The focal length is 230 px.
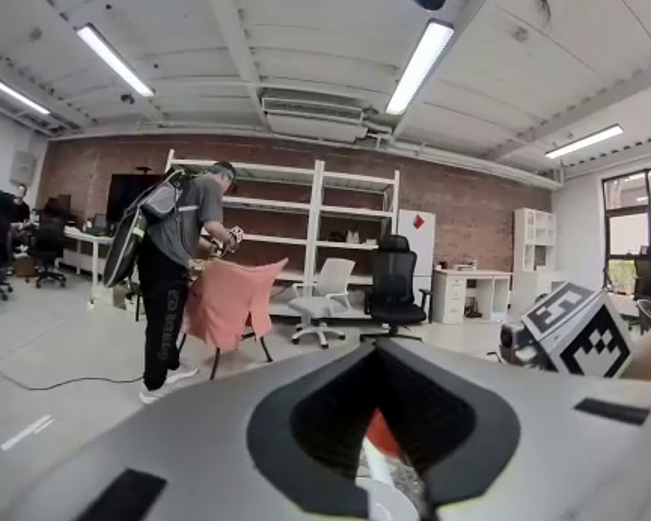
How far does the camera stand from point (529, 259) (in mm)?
3132

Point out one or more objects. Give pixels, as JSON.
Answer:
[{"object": "plate", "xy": [394, 491]}, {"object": "person", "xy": [177, 267]}, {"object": "apple", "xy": [385, 434]}]

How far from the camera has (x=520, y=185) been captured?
3.196 metres

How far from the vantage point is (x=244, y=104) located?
9.089ft

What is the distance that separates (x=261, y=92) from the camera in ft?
7.838

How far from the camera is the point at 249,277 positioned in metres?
1.425

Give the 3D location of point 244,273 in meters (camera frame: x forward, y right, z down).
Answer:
(1.401, -0.497, 0.083)

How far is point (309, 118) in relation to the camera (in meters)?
2.567

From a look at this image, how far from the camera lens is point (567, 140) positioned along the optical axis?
190.9 centimetres

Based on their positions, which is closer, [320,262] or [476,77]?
[476,77]

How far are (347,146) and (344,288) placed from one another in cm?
214.1

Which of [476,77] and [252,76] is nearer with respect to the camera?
[476,77]

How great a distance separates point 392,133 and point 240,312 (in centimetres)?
293.9

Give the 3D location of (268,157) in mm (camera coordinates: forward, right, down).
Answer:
(3179, -872, -1510)

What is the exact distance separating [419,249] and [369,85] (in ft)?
7.009

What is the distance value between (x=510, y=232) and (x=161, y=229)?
184.90 inches

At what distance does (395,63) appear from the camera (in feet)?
5.685
